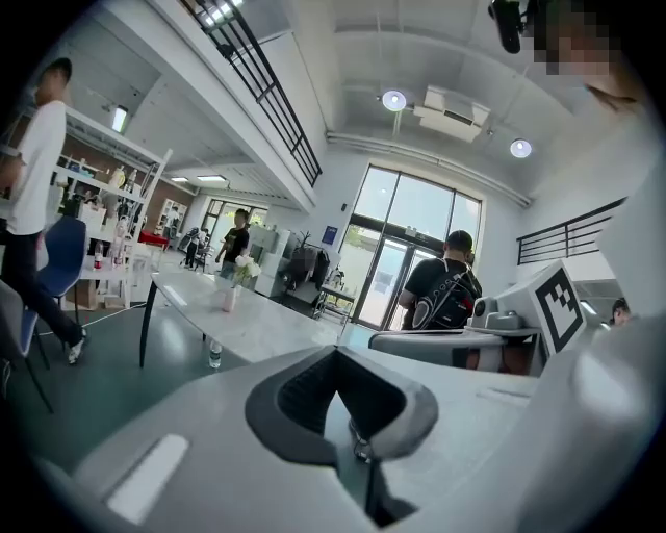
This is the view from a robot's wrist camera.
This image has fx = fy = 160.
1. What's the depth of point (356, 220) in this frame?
4.075 m
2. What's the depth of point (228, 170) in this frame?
3.116 m
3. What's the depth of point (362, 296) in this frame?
3.889 m
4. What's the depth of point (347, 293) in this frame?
3.047 m
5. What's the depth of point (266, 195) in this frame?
4.424 m
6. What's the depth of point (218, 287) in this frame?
0.961 m
